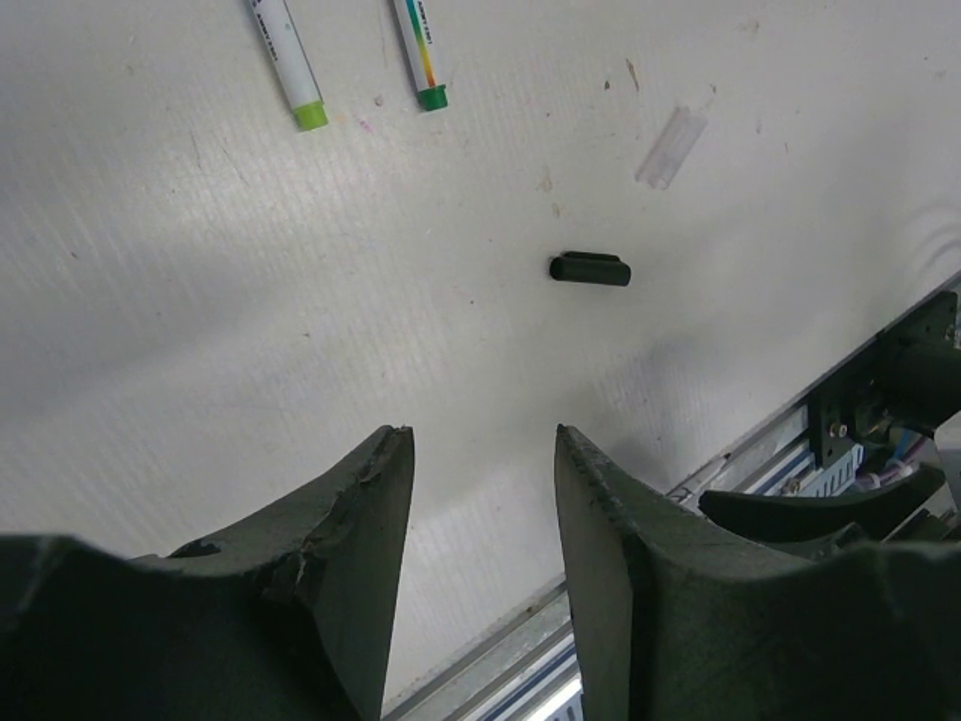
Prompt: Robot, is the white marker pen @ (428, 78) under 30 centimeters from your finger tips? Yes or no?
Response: Yes.

